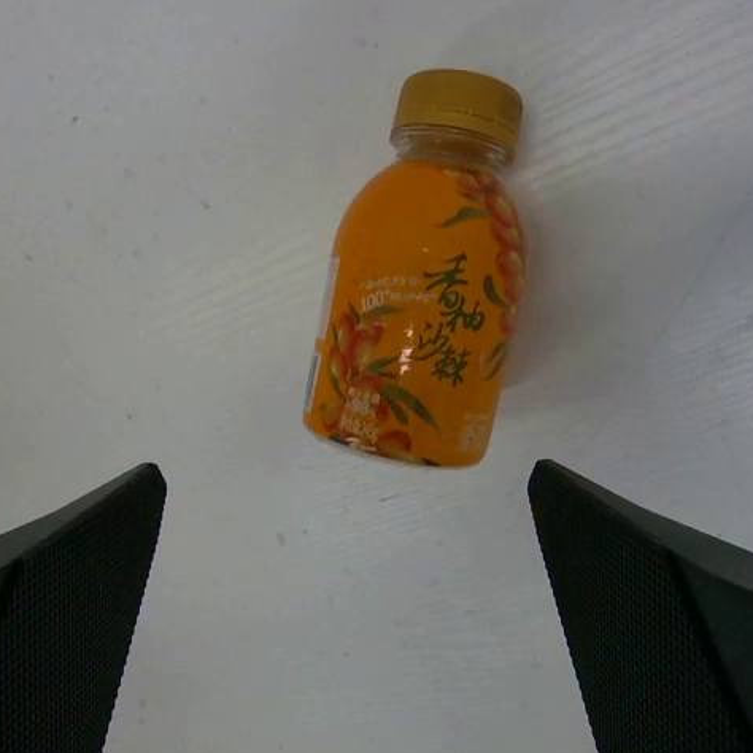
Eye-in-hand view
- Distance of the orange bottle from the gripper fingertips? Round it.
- 0.07 m
